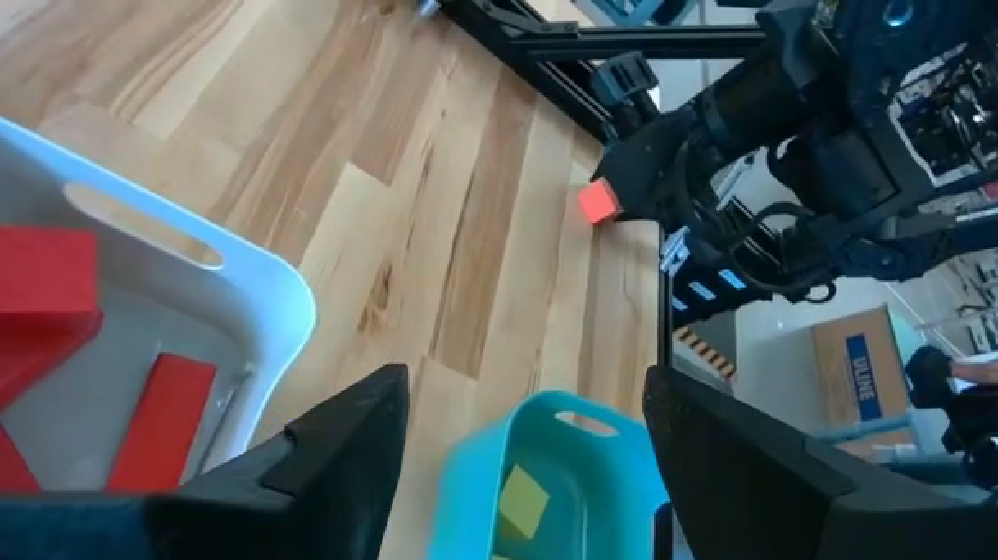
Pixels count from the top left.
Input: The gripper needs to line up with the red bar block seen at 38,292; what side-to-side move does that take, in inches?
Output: 6.2 inches to the left
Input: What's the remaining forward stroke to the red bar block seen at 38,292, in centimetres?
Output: roughly 6.5 centimetres
